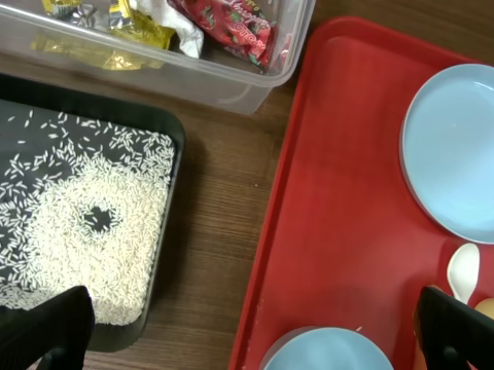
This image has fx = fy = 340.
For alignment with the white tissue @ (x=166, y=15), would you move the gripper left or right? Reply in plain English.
Compared with the jaws, the white tissue @ (x=166, y=15) is off to the left.
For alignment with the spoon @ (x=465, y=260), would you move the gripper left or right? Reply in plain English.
Compared with the jaws, the spoon @ (x=465, y=260) is off to the right.
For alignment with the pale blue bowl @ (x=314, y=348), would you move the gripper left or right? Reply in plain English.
Compared with the jaws, the pale blue bowl @ (x=314, y=348) is off to the right.
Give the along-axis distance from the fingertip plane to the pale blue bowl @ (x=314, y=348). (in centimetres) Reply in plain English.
Projected onto the approach axis, the distance from the fingertips to the pale blue bowl @ (x=314, y=348) comes to 13.0 cm.
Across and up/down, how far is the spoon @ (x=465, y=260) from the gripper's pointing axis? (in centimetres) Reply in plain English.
The in-plane displacement from the gripper axis to the spoon @ (x=465, y=260) amounts to 20.5 cm right and 13.6 cm down.
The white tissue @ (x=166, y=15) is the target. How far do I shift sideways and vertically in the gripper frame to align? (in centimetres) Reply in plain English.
In the gripper frame, pointing the fingers straight at the white tissue @ (x=166, y=15) calls for a shift of 7.6 cm left and 7.8 cm up.
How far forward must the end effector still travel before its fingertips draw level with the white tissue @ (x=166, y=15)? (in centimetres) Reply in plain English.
To be level with the white tissue @ (x=166, y=15), the gripper must still advance 24.4 cm.
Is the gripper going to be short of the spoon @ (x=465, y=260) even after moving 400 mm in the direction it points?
nope
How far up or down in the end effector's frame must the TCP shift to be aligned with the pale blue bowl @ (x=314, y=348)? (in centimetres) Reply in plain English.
In the gripper's frame, the vertical correction needed to align with the pale blue bowl @ (x=314, y=348) is 18.6 cm down.
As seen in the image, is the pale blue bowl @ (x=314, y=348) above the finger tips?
Nope.
